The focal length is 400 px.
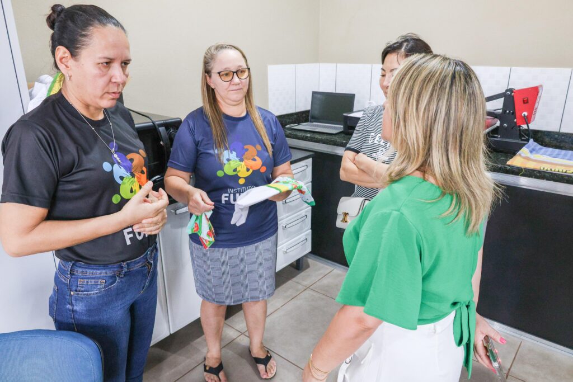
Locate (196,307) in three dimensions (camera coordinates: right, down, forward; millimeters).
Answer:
(-465, 602, 2055)

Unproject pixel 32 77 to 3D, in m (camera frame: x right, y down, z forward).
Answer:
(-1.09, -0.49, 1.71)

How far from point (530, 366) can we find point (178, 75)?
238 cm

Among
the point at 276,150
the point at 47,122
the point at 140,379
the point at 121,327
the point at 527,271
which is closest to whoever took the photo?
the point at 47,122

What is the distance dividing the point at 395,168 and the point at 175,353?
1.67m

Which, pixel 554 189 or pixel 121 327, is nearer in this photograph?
pixel 121 327

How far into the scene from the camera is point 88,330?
1.15 metres

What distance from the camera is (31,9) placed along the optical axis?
1651mm

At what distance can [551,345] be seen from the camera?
207cm

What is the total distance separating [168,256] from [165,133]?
1.92 ft

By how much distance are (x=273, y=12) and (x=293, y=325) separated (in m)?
2.06

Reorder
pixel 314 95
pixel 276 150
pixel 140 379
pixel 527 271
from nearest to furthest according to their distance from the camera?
pixel 140 379
pixel 276 150
pixel 527 271
pixel 314 95

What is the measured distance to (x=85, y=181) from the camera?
3.44 feet

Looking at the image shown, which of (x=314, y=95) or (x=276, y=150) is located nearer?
(x=276, y=150)

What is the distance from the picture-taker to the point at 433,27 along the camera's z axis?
2.62 m

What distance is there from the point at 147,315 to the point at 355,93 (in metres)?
2.27

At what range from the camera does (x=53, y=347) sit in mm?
951

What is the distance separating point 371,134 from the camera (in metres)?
1.60

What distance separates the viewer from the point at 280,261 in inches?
99.3

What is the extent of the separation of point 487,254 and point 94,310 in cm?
189

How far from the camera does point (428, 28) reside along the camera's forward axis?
8.66 ft

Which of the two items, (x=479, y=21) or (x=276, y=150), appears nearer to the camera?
(x=276, y=150)

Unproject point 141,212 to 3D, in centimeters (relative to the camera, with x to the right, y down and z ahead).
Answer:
(-40, 6, 109)
